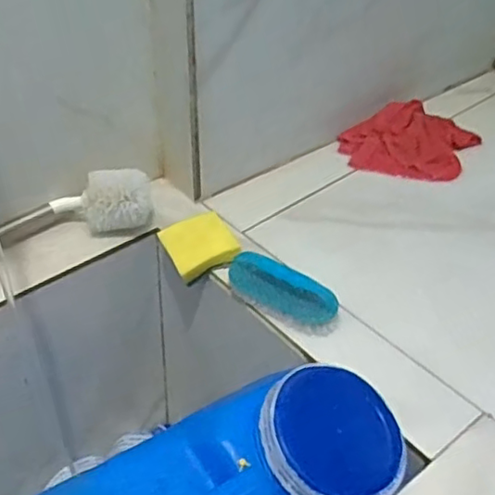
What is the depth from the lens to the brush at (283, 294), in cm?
65.4
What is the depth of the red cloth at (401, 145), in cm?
87.4
